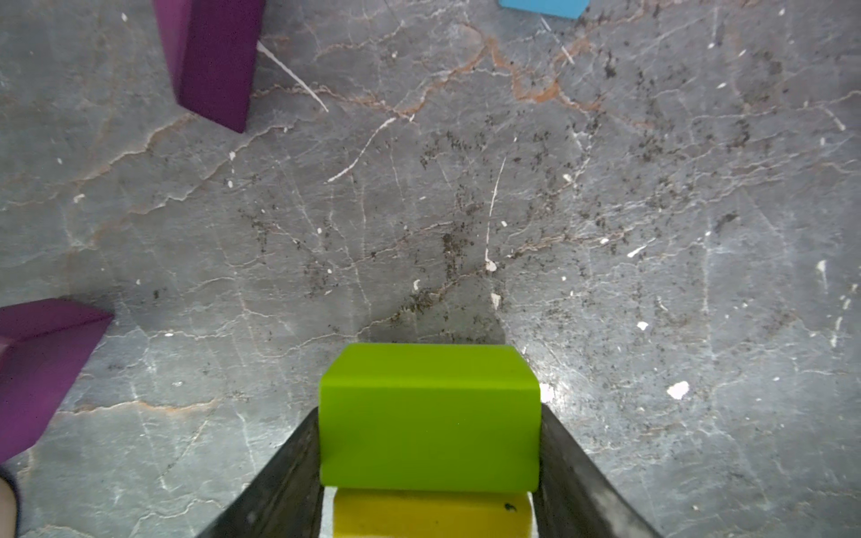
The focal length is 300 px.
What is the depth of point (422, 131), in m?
0.11
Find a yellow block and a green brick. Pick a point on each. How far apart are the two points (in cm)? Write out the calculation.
Yellow block: pixel (372, 512), depth ≈ 8.0 cm
Green brick: pixel (432, 413), depth ≈ 7.8 cm
Offset in the image plane ≈ 3.1 cm
Depth offset = 8.0 - 7.8 = 0.2 cm
Total distance = √(offset in the image plane² + depth offset²) = √(3.1² + 0.2²) = 3.1 cm
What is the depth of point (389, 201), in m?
0.11
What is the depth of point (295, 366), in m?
0.12
